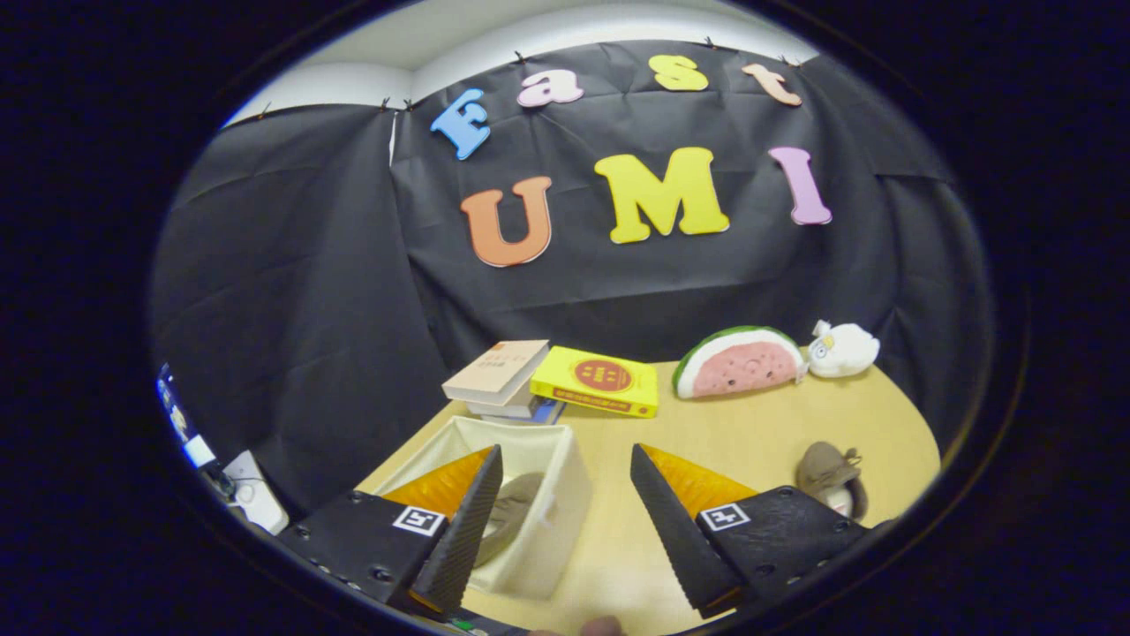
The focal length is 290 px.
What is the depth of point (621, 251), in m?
0.772
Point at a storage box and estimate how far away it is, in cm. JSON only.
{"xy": [565, 495], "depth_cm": 25.0}
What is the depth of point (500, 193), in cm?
79.3
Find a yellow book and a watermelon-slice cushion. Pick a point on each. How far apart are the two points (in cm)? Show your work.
Yellow book: pixel (598, 380), depth: about 56.6 cm
Watermelon-slice cushion: pixel (740, 362), depth: about 49.4 cm
Gap across the image: about 28.5 cm
Depth gap = 56.6 - 49.4 = 7.2 cm
Straight-line distance = sqrt(gap across the image^2 + depth gap^2) = sqrt(28.5^2 + 7.2^2) = 29.4 cm
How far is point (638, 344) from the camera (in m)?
0.846
